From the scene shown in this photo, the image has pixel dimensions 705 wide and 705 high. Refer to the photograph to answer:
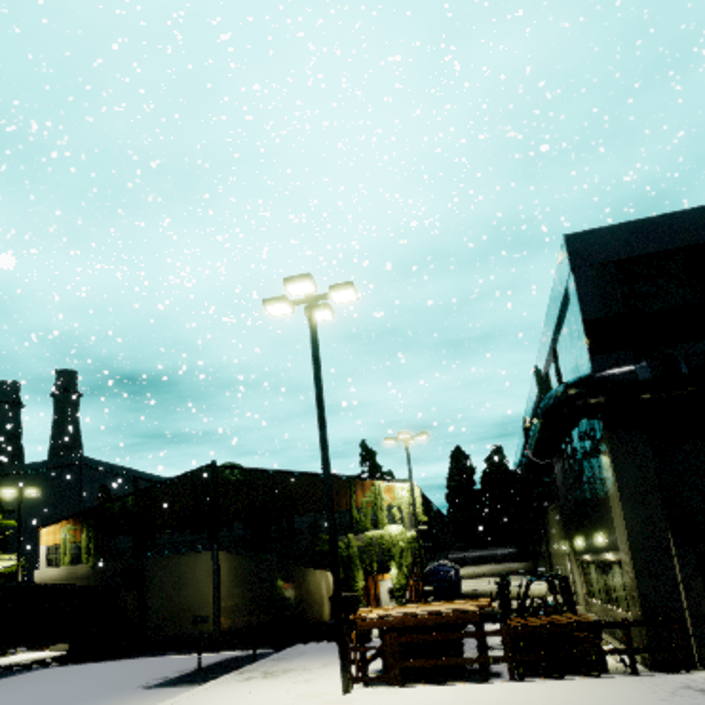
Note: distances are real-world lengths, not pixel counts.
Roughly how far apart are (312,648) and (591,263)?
16.5 metres

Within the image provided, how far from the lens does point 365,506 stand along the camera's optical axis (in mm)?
33129

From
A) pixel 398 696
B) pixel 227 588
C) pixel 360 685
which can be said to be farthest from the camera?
pixel 227 588

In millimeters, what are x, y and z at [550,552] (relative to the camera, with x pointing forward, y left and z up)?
(34387, -11390, -11881)

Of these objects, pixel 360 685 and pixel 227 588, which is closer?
pixel 360 685

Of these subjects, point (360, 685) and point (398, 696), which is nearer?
point (398, 696)

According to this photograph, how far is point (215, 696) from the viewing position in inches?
544

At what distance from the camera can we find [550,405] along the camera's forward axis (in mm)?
15836

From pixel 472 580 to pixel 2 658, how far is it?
2657 centimetres

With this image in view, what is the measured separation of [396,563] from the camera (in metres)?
31.5

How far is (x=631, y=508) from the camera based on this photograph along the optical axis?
1445 cm

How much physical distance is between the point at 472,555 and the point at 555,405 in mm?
28769

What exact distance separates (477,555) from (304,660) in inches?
972

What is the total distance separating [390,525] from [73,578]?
66.1 ft

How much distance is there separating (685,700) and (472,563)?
32.1 metres

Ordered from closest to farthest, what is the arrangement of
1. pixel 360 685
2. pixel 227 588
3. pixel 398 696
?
1. pixel 398 696
2. pixel 360 685
3. pixel 227 588

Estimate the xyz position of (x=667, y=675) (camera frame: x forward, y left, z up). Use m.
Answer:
(12.07, -6.55, -6.81)

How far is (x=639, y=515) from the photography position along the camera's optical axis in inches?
565

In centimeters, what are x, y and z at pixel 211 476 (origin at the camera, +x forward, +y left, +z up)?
(3562, 855, -778)

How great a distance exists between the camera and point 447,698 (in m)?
11.6

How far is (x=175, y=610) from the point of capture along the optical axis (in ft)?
59.4

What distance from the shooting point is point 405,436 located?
106 feet
